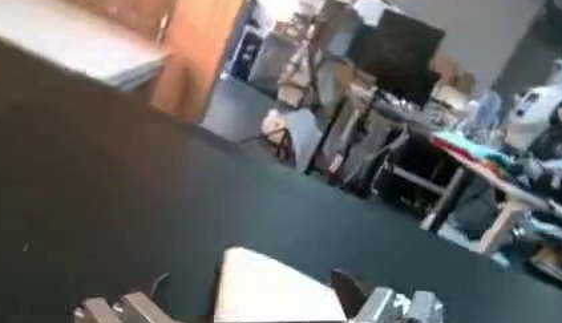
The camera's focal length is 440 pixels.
What's the straight distance from the spot at pixel column 48, row 72 over to the T-shirt at column 259, row 298?
My estimate is 41.5 cm.
how far away is the T-shirt at column 259, row 298 from the camera in this shot
28.1 cm from the camera.
depth from camera for the spot at pixel column 48, row 72
51.9 cm.
Camera-to-spot at pixel column 19, row 108 range?
Somewhere near 39.4 cm.
Is the spot at pixel column 534, row 174 more in the foreground than the spot at pixel column 257, row 158?
Nope.
Which is closer to where the photo was taken from, the spot at pixel column 169, row 165 or the spot at pixel column 504, row 11?
The spot at pixel column 169, row 165 is closest.
Work out how far the spot at pixel column 226, row 7 is from the camera's viewpoint.
Somewhere near 99.9 cm.
